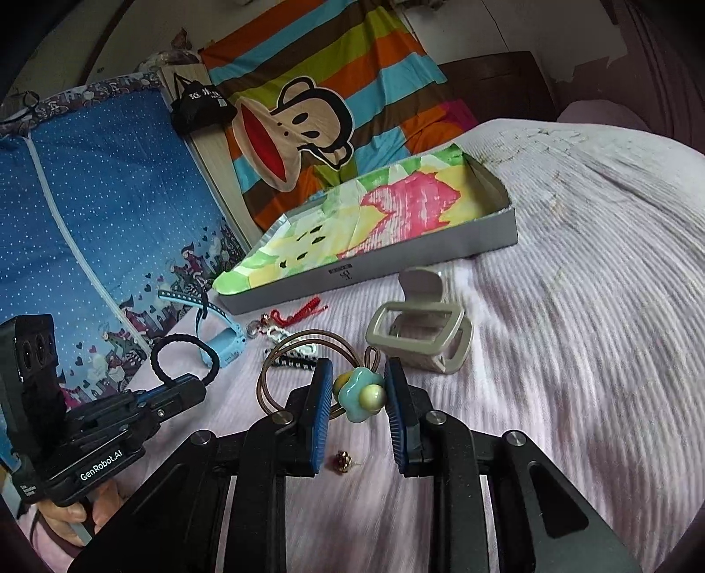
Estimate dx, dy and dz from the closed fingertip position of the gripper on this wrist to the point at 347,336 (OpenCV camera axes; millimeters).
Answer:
(-6, -5, 83)

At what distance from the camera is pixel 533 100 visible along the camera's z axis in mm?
994

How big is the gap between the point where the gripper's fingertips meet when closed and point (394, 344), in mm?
33

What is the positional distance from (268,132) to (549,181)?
1.49 metres

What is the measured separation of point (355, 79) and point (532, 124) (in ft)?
4.20

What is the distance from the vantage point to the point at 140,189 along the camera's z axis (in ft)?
2.51

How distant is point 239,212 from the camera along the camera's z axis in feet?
4.52

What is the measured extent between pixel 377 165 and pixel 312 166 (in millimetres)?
341

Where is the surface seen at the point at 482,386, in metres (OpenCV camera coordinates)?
(0.068, 0.047, 0.126)

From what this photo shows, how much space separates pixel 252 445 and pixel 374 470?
0.10m

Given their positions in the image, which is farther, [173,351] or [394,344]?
[173,351]

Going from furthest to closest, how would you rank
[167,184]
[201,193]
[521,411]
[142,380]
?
[201,193] → [167,184] → [142,380] → [521,411]

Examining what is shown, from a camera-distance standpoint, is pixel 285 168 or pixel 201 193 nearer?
pixel 201 193

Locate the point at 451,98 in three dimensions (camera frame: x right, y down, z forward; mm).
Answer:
(528, -1074, 1097)

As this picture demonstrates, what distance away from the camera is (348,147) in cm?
129.5

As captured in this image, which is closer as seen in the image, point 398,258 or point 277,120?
point 398,258

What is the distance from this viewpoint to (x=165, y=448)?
0.18m

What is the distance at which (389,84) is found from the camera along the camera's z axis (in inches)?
43.47

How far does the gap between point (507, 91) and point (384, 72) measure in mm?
720

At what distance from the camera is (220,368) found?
24.6 cm

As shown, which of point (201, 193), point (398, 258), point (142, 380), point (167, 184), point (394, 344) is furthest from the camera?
point (201, 193)

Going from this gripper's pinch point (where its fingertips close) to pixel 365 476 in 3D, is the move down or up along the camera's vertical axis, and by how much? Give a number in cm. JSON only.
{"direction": "down", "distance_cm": 6.4}

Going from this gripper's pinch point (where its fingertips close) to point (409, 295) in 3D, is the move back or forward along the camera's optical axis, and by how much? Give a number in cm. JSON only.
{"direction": "forward", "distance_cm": 4.2}

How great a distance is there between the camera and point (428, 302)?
0.16 m

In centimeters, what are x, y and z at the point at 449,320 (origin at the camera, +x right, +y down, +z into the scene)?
(5.1, 1.3, 13.9)

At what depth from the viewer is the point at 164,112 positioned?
865mm

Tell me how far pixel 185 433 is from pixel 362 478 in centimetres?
16.5
